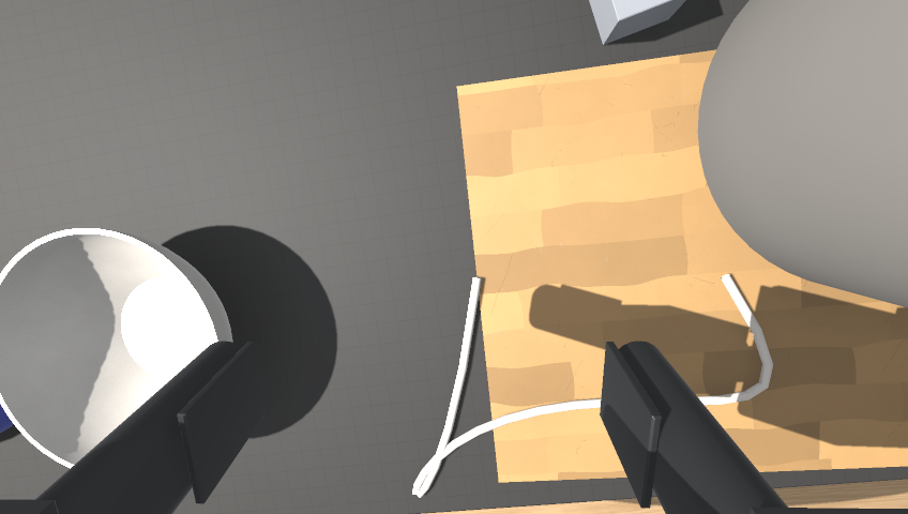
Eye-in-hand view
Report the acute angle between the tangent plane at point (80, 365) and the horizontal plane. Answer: 54°.
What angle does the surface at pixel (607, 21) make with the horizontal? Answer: 90°.
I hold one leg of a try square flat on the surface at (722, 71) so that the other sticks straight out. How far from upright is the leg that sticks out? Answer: 90°.
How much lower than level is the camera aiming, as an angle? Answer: 81°.
